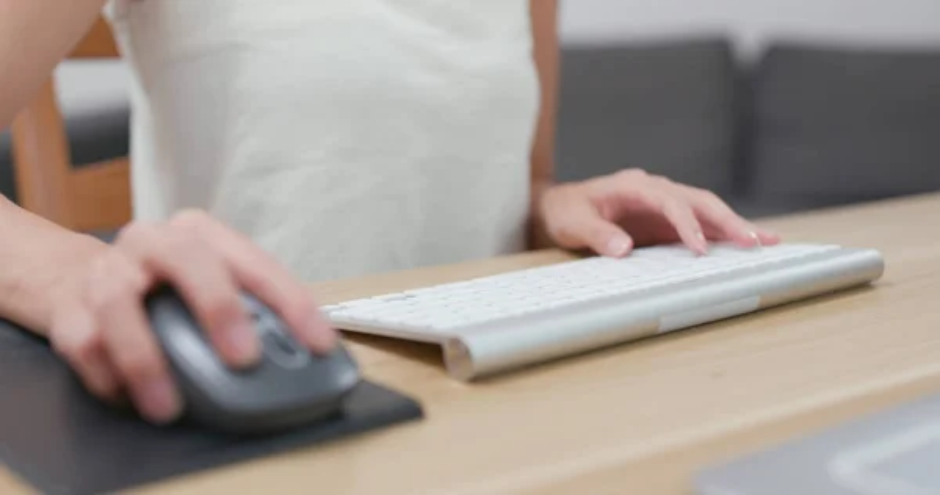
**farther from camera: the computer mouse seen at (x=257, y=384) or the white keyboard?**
the white keyboard

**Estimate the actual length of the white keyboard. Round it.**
28 centimetres

